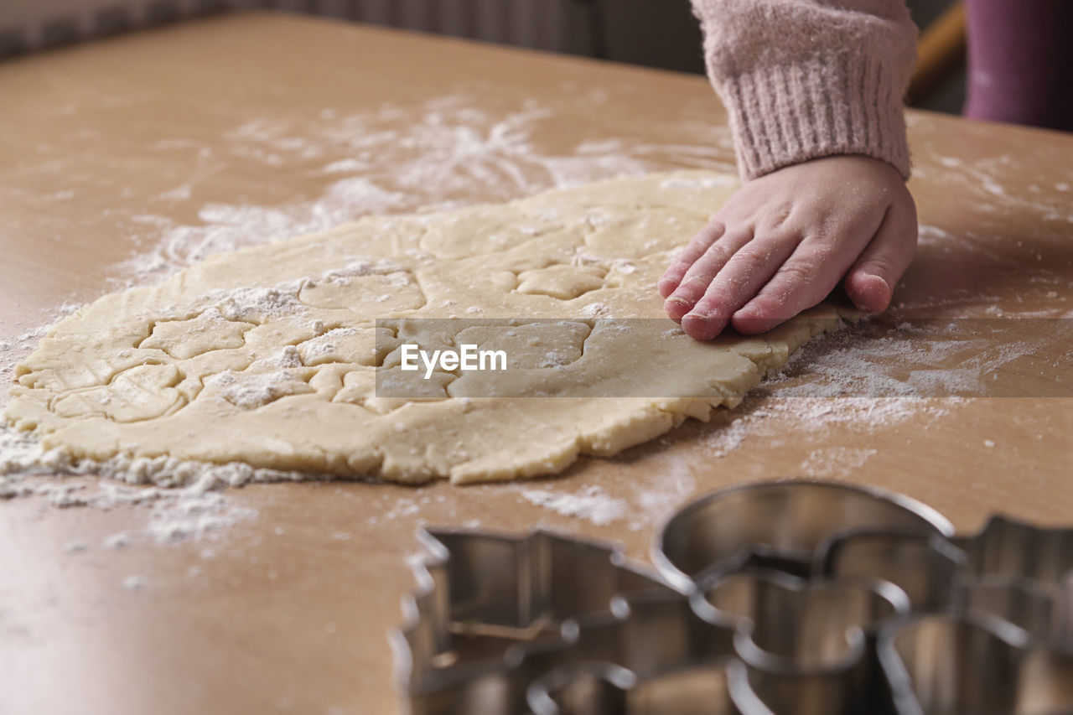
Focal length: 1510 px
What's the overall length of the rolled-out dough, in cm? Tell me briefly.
The object referred to as the rolled-out dough is roughly 29.4 centimetres long.
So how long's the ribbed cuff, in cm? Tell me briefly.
From one end to the other, the ribbed cuff is roughly 6.9 centimetres.
